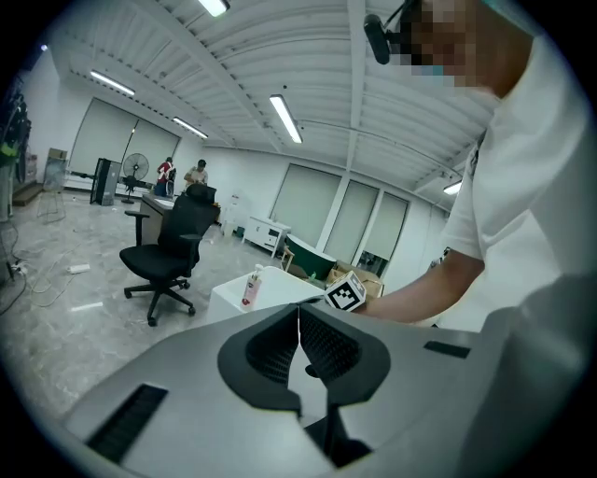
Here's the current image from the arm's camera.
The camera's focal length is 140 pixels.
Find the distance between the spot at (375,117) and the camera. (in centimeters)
The depth is 152.7 centimeters.
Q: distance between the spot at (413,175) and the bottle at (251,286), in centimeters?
Straight line: 367.8 centimeters.
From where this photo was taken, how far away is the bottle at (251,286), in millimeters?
633 millimeters.
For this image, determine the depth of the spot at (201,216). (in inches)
It's roughly 46.3 inches from the lens.
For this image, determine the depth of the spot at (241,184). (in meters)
Somewhere near 4.035 meters.
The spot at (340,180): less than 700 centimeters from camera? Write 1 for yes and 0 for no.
1
